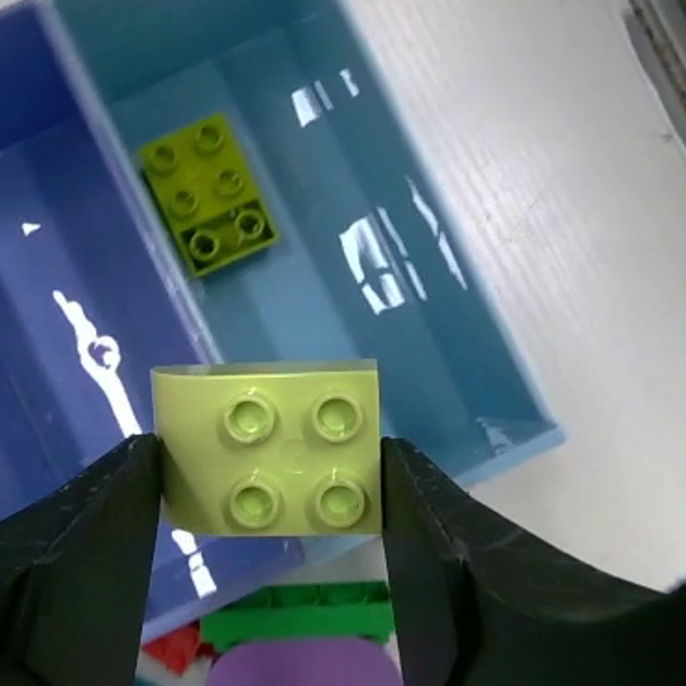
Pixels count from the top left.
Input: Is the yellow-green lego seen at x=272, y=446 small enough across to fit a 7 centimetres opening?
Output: yes
